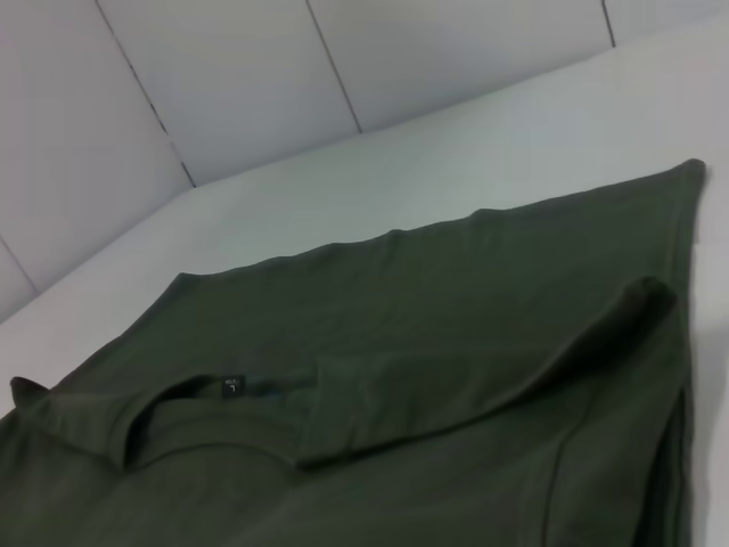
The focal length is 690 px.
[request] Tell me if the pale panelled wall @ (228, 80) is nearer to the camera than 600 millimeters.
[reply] no
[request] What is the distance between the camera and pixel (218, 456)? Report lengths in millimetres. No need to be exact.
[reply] about 404 millimeters
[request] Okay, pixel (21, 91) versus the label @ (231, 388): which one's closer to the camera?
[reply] the label @ (231, 388)
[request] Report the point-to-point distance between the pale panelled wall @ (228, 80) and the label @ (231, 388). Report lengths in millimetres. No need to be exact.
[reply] about 816 millimeters
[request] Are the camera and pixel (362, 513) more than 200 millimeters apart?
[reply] yes
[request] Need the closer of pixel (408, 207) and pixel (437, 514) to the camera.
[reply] pixel (437, 514)
